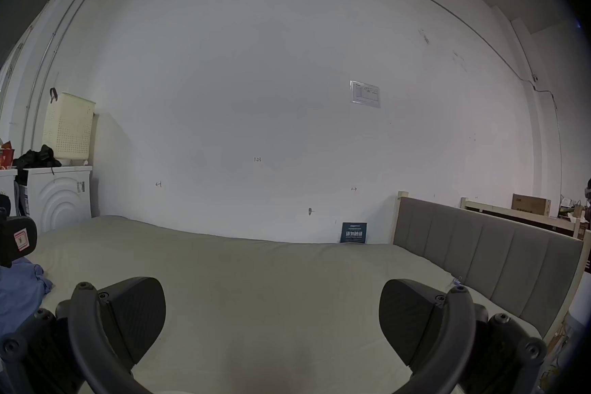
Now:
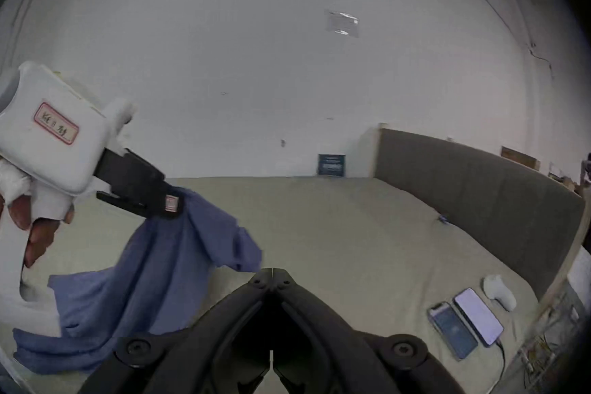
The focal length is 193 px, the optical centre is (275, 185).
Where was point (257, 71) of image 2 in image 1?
[290, 142]
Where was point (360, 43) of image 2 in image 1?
[381, 114]
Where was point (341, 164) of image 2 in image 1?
[362, 231]
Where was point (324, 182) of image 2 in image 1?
[348, 248]
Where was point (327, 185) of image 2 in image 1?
[350, 251]
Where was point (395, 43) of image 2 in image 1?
[412, 111]
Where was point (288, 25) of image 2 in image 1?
[319, 97]
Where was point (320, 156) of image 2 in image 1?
[344, 224]
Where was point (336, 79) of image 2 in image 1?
[360, 151]
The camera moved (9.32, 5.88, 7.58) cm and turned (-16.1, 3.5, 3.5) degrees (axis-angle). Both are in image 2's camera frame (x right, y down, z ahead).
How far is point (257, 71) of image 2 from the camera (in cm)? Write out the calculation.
Match in image 1: (290, 142)
Lens distortion: too large to triangulate
Depth ≈ 92.7 cm
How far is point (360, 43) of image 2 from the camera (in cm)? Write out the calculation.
Match in image 1: (381, 114)
Lens distortion: too large to triangulate
Depth ≈ 90.4 cm
